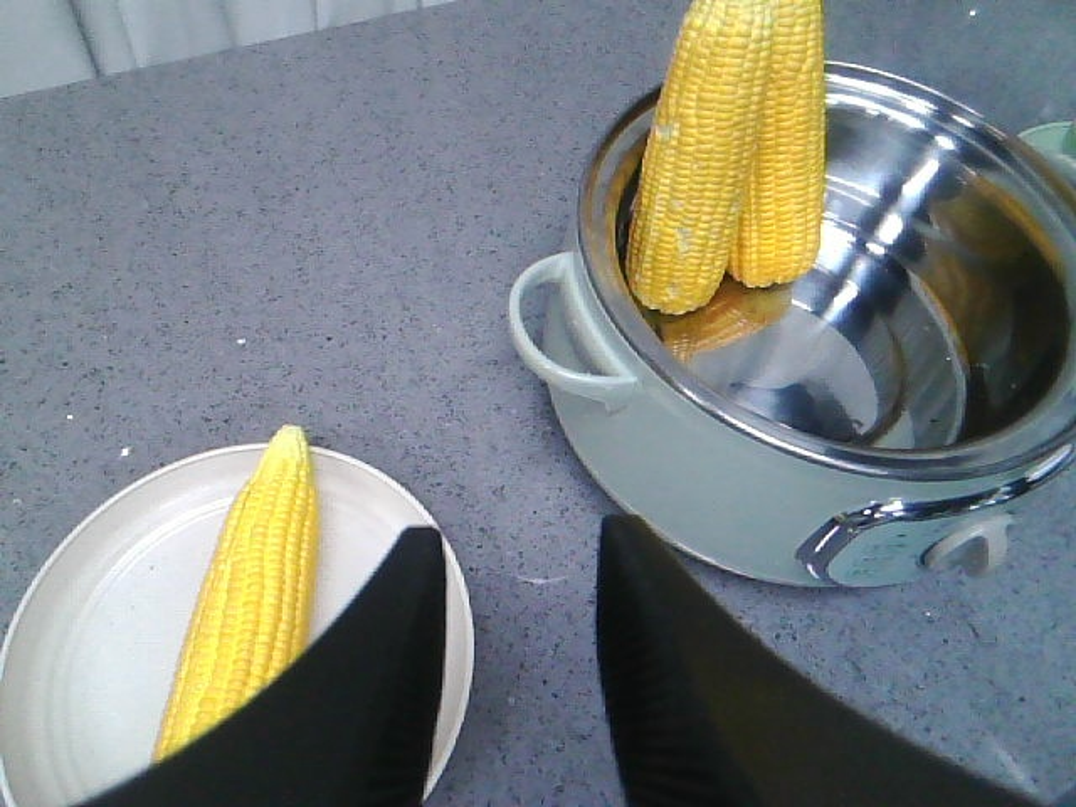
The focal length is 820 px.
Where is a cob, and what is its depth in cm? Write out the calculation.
Location: (247, 631)
Opposite edges: (202, 585), (307, 618)
Size in pixels = sqrt((307 - 202)**2 + (618 - 585)**2) = 110 px
Real size ~ 4.5 cm
Distance = focal length * real size / size in pixels = 820 * 4.5 / 110 = 33.5 cm
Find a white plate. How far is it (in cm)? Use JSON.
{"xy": [98, 626], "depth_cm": 36.9}
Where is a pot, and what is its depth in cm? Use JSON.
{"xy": [959, 353], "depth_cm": 41.1}
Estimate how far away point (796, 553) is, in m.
0.350
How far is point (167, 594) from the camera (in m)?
0.382
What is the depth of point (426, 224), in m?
0.527
